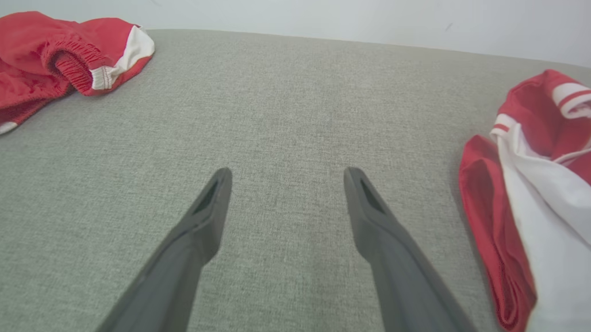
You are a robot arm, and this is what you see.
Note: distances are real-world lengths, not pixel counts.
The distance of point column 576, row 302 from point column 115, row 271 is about 23.4 cm.
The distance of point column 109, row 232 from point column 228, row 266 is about 7.9 cm.
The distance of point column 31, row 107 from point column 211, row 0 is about 39.3 cm.
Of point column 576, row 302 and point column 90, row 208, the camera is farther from point column 90, row 208.
